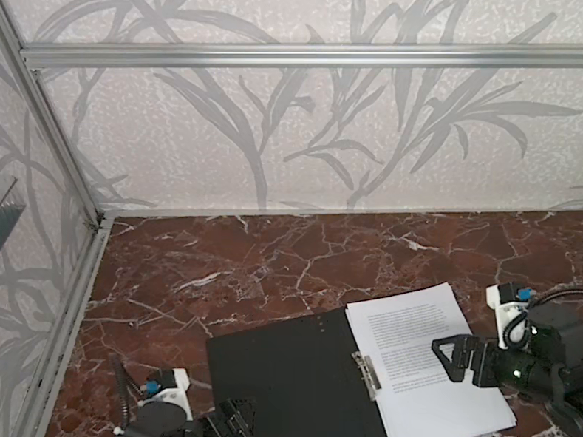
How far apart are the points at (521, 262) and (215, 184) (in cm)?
69.0
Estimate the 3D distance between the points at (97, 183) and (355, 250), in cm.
59.3
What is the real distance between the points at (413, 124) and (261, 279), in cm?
44.5
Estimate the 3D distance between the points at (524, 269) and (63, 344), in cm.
94.3
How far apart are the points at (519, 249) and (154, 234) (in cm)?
79.8
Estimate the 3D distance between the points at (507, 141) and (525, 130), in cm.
4.2
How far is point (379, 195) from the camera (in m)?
1.245
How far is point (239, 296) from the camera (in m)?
1.096
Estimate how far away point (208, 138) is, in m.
1.128
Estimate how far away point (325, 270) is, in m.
1.140
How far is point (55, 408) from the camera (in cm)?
94.1
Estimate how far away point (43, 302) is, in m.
1.085
